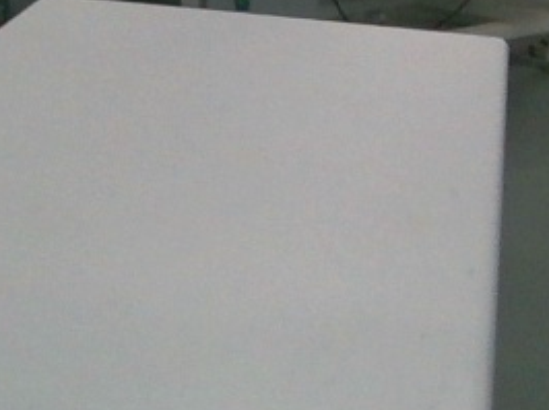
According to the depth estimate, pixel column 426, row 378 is 441 millimetres from the camera.
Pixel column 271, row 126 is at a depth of 660 millimetres.
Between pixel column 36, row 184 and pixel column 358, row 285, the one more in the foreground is pixel column 358, row 285.
